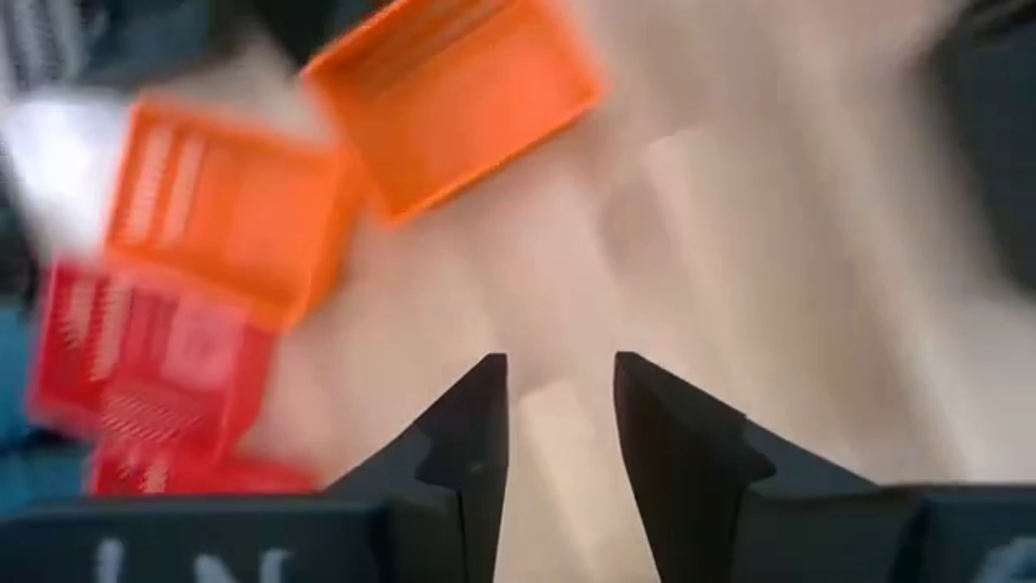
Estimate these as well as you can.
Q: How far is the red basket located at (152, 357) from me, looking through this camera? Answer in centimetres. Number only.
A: 41.4
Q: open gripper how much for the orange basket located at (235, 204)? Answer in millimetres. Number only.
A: 119
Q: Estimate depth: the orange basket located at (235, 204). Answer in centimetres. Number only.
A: 39.1
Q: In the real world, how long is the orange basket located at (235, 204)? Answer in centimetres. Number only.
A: 16.7
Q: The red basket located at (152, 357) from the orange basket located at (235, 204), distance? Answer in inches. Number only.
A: 5.7
